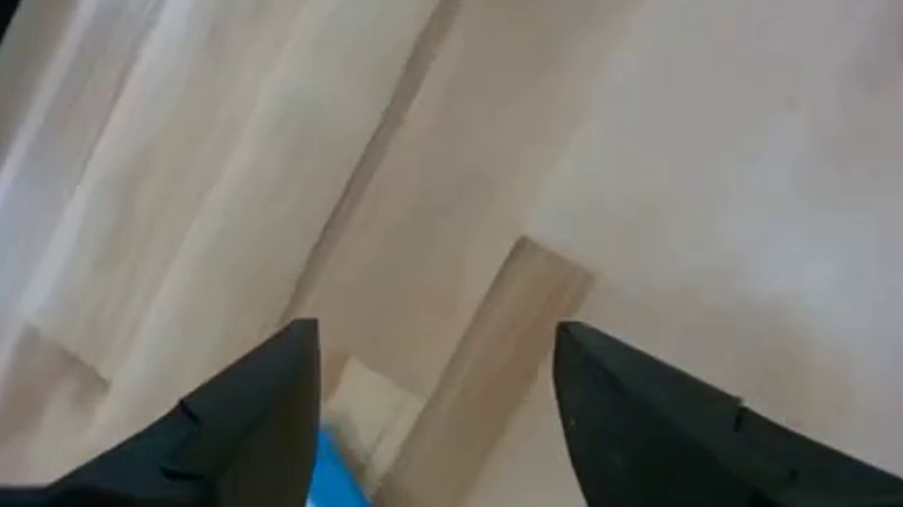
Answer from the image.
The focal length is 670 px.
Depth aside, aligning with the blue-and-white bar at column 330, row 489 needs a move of 0.02 m to the left and 0.07 m down.
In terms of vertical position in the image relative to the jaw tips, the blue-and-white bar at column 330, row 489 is further down.
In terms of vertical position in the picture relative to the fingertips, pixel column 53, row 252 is further up.
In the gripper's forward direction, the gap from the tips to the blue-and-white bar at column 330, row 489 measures 0.05 m.
